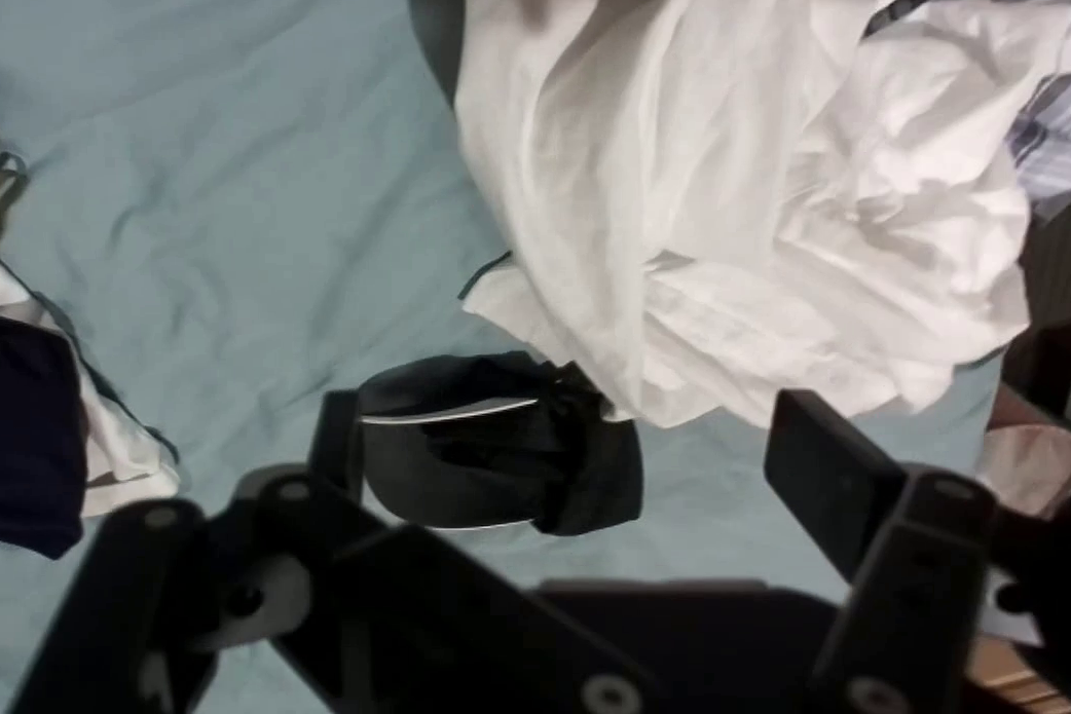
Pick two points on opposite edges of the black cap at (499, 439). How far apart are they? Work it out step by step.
Actual span ≈ 14.0 cm
Endpoints: (495, 526), (504, 353)
Apparent span = √((504 - 495)² + (526 - 353)²) = 173 px
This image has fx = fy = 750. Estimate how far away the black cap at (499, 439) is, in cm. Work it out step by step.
Depth = focal length × actual span / apparent span = 750 × 14.0 / 173 = 60.7 cm
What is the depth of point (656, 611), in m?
0.093
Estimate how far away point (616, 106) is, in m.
0.288
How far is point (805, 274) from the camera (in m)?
0.391
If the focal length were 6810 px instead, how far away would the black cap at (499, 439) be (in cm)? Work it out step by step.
Depth = focal length × actual span / apparent span = 6810 × 14.0 / 173 = 551.1 cm
